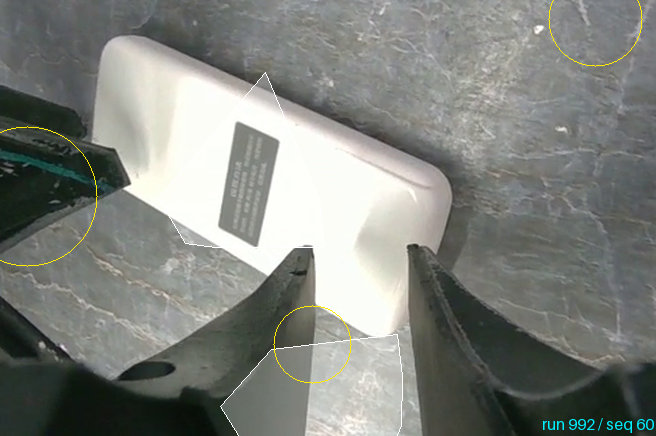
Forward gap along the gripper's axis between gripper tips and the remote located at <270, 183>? Approx. 3.3 cm
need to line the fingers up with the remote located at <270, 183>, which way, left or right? Left
